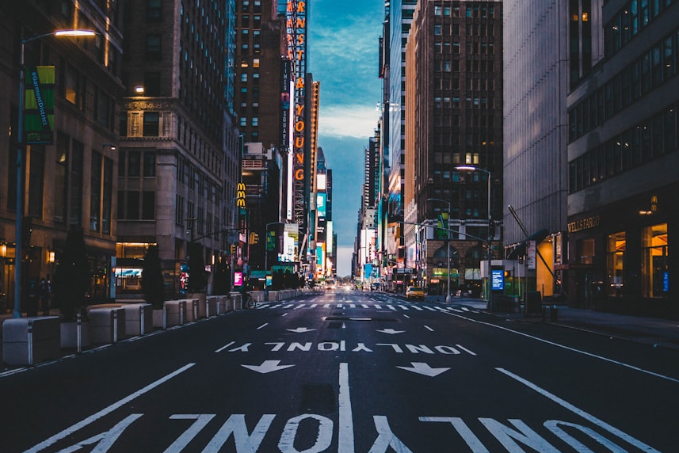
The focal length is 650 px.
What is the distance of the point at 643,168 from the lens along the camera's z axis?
39.0m

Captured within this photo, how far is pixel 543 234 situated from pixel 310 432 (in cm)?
5879

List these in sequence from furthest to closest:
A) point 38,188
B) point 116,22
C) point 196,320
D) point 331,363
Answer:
point 116,22 > point 38,188 > point 196,320 > point 331,363

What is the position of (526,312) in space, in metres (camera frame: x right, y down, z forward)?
(10.89, 5.01, 37.75)

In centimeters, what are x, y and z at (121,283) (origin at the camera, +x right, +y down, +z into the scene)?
(-2339, 618, 7012)

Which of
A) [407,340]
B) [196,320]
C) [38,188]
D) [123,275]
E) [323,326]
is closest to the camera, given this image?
[407,340]

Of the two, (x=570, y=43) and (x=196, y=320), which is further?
(x=570, y=43)

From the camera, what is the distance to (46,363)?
15808mm

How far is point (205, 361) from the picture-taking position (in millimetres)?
16104

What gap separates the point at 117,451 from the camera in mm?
7614

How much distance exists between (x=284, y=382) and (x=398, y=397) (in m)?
2.67

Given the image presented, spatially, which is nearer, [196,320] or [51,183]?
[196,320]

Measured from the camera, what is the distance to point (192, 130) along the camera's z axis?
251 ft

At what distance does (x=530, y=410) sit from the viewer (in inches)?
393

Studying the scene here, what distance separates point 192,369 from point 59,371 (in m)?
2.88

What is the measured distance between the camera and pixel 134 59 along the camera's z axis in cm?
7041

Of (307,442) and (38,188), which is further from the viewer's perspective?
(38,188)

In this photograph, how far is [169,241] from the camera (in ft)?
225

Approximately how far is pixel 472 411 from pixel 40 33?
1627 inches

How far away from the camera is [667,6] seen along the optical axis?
119 ft

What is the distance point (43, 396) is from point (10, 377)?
9.27ft

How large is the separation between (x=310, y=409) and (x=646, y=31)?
122 ft

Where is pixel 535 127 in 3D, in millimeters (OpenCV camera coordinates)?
(20650, -10434, 68543)
